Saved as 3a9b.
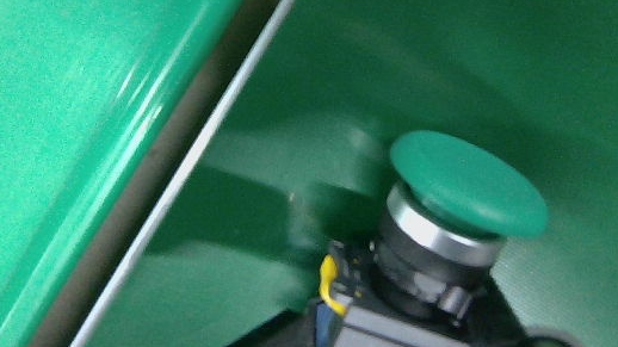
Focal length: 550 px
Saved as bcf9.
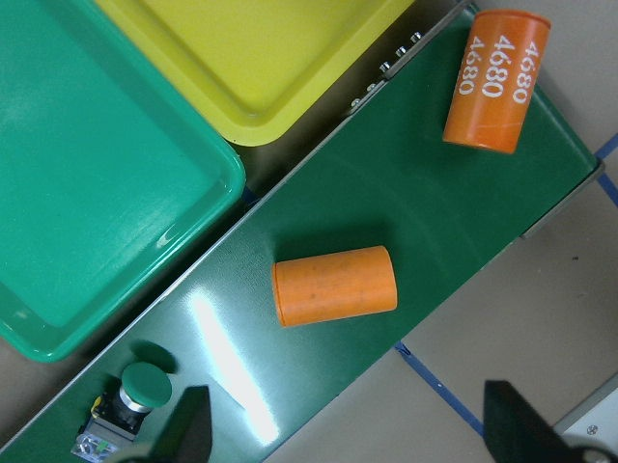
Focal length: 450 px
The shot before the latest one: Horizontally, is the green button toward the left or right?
right
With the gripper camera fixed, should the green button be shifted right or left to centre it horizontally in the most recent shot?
right
